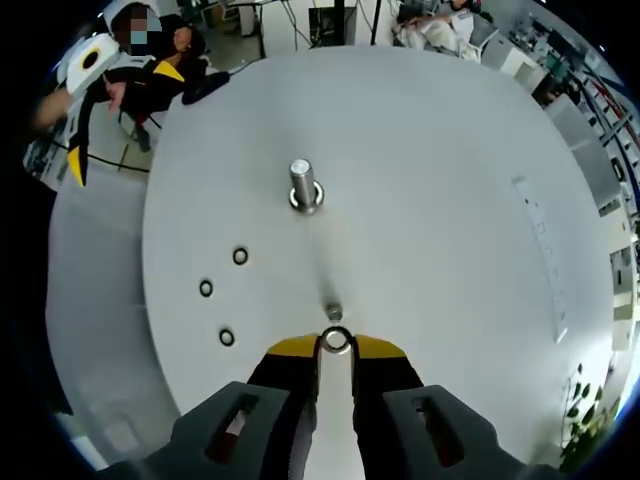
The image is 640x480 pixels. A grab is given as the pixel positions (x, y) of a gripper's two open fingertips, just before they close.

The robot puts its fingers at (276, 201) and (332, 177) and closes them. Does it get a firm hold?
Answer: Yes

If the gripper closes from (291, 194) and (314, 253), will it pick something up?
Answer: No

